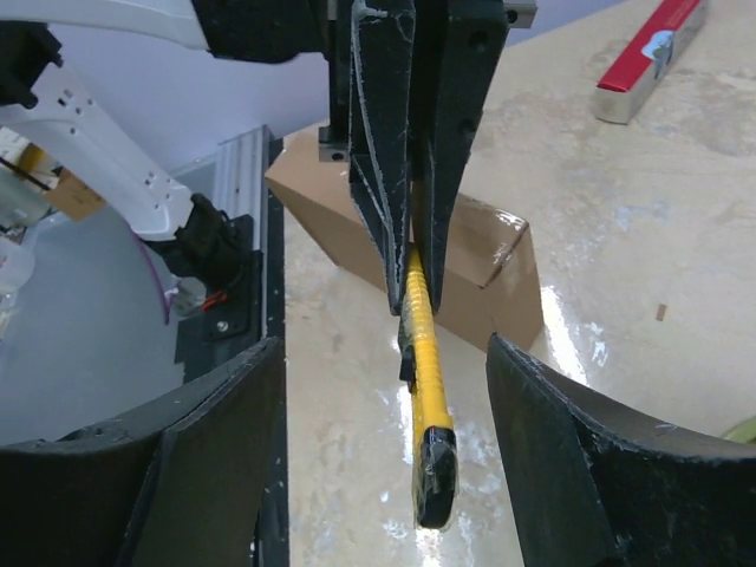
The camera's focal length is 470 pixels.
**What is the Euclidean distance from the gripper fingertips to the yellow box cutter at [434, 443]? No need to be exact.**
Approximately 3 centimeters.

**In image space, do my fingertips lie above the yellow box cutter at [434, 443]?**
Yes.

